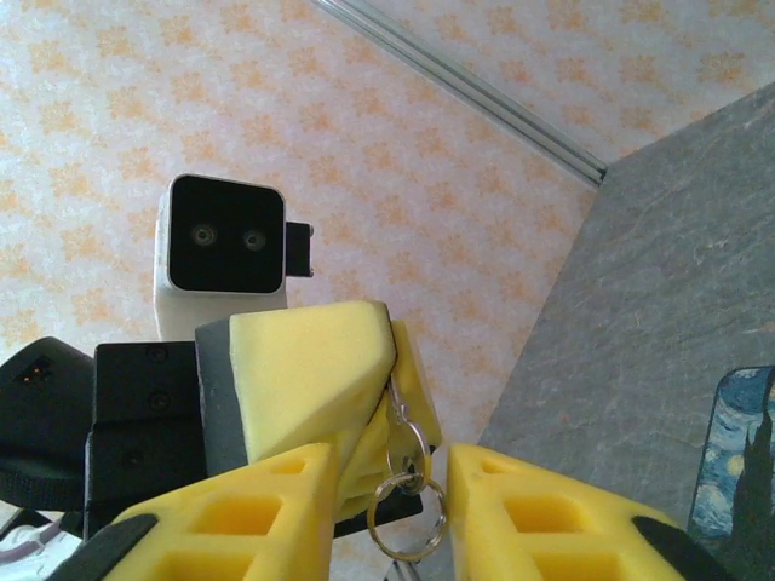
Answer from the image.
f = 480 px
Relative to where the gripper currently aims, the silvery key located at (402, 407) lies 0.2 cm to the right and 0.6 cm up.
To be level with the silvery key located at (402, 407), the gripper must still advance 1.0 cm.
